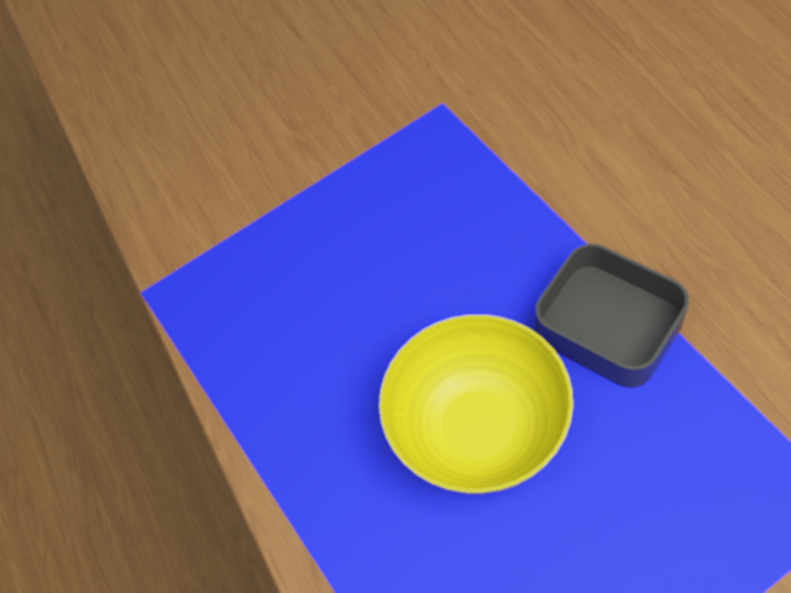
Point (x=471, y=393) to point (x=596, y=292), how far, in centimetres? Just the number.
15
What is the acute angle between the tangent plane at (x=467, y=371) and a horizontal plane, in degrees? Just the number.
38
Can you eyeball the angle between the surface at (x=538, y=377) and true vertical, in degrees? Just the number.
36
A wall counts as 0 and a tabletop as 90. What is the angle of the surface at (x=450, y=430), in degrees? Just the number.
90
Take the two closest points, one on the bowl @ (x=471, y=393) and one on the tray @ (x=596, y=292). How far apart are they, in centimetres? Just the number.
2
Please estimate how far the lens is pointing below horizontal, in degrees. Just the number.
59
